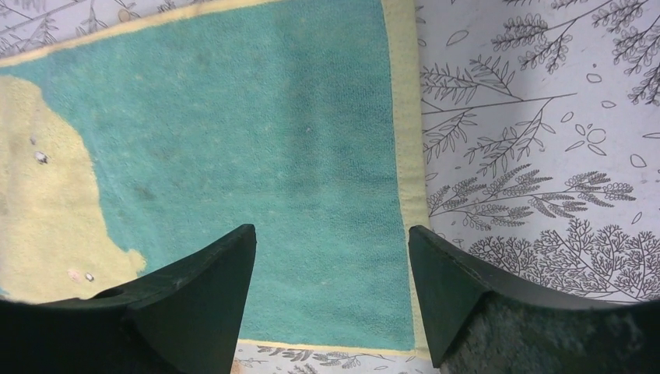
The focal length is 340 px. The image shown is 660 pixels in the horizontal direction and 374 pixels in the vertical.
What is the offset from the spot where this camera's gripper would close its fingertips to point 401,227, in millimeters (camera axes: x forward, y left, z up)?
(66, -44, -6)

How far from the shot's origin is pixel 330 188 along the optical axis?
0.716ft

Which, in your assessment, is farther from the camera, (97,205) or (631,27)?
(97,205)

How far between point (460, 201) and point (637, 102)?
9.6 cm

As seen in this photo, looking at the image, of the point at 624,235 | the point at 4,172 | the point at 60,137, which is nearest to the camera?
the point at 624,235

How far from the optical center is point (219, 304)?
0.337 ft

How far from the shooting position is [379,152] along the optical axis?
203 mm

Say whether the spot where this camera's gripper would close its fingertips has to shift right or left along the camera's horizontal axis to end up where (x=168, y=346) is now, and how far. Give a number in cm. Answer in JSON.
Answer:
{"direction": "left", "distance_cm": 3.5}

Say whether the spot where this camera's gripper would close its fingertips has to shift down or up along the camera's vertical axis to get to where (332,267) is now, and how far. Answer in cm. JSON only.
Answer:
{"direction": "down", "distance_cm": 3.6}

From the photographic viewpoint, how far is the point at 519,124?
0.180 meters

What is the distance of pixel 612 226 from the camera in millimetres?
184

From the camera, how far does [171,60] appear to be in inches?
8.59

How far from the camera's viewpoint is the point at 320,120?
8.12 inches

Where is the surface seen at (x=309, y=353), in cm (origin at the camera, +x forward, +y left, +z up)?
(27.0, 1.9, -13.0)

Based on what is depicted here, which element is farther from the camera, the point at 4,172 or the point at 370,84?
the point at 4,172

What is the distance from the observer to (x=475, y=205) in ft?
0.654

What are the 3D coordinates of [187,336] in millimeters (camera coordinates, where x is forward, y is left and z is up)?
(82, 35, -35)

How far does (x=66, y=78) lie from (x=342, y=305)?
260 millimetres

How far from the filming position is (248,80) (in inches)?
8.24

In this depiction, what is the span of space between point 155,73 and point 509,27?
215 mm

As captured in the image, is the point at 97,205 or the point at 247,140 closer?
the point at 247,140

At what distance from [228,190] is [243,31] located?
104 millimetres

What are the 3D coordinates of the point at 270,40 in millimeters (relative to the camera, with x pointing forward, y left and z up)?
(198, 37, 89)

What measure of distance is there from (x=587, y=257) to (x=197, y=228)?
0.848ft

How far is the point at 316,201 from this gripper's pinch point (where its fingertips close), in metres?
0.075

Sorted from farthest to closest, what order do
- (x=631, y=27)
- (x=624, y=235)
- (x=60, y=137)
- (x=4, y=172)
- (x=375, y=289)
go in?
(x=4, y=172), (x=60, y=137), (x=375, y=289), (x=624, y=235), (x=631, y=27)
